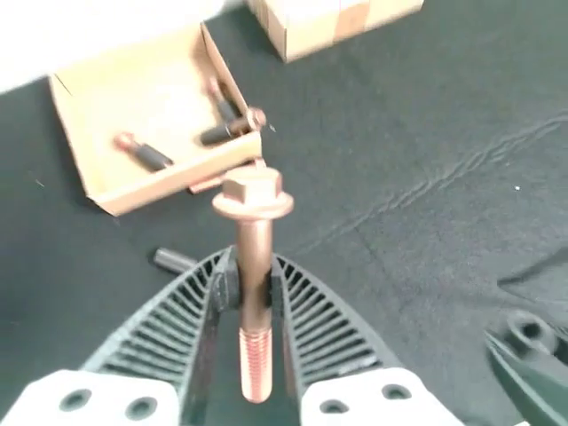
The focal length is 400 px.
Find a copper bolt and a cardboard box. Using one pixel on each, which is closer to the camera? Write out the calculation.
Copper bolt: at (253, 199), depth ≈ 11.6 cm
Cardboard box: at (140, 89), depth ≈ 41.8 cm
Comparison: 11.6 < 41.8
Closer to the camera: copper bolt
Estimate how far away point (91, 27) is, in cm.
41.5
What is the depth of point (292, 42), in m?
0.414
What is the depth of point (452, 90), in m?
0.427
